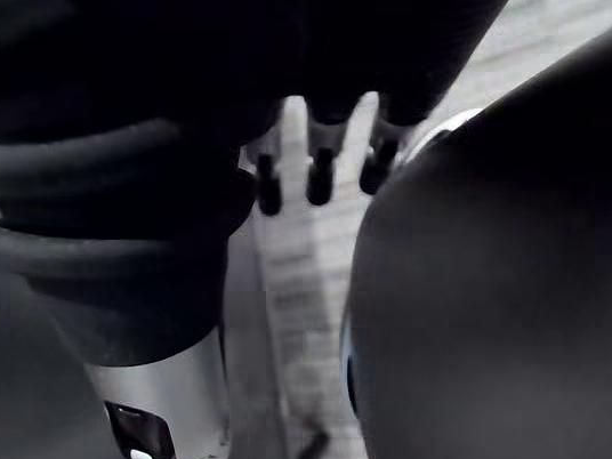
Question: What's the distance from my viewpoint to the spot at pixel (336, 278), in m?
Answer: 0.62 meters

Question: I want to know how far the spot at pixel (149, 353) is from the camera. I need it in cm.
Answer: 6 centimeters

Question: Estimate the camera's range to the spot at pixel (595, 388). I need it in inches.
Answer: 3 inches

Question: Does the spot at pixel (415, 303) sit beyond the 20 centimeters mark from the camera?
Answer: no

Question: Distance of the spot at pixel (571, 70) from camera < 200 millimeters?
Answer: yes

